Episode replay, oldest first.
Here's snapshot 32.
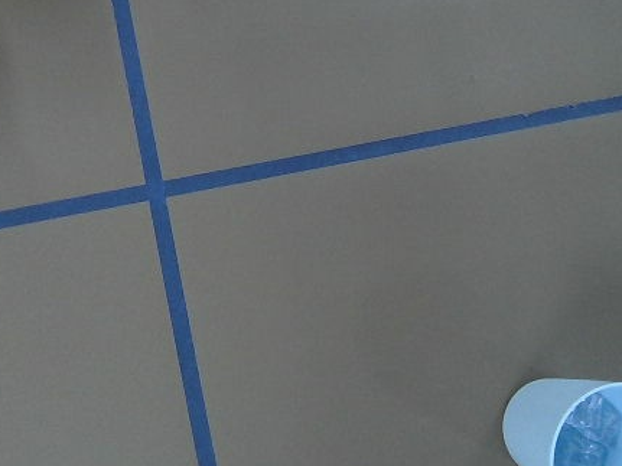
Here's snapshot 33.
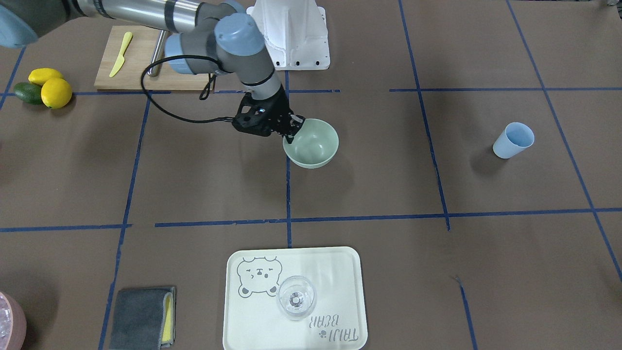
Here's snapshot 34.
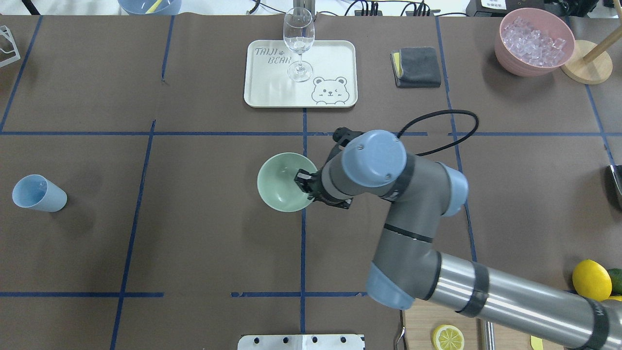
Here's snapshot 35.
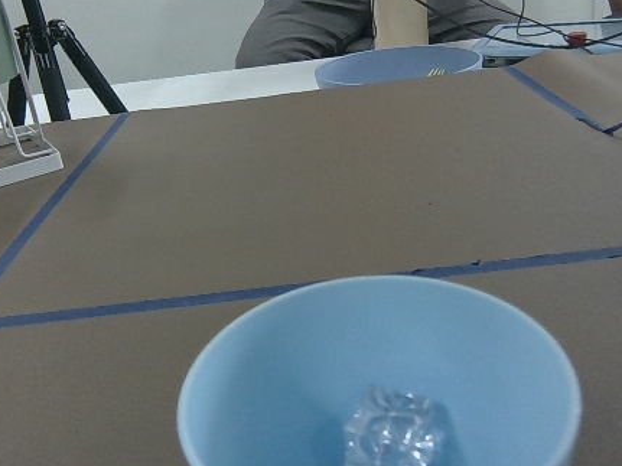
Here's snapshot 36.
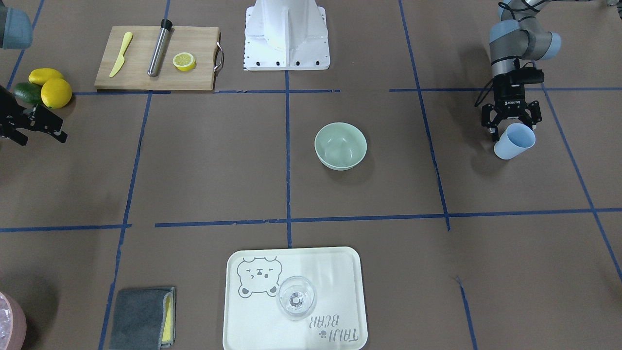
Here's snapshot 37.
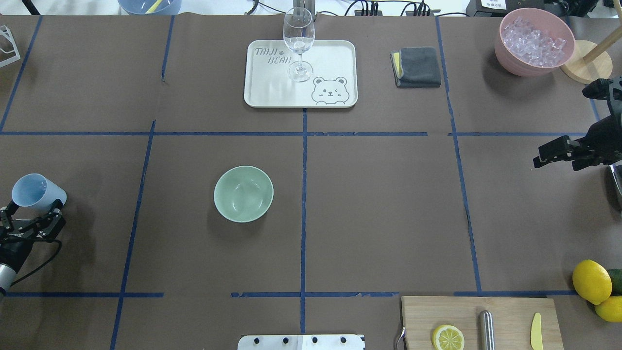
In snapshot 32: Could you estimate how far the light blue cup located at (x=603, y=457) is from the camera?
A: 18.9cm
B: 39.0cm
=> B
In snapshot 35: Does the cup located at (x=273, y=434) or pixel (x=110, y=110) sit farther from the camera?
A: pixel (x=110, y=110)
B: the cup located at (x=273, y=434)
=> A
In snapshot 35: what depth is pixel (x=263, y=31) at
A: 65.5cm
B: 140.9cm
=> B
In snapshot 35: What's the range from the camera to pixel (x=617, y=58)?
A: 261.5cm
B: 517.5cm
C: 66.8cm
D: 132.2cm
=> C
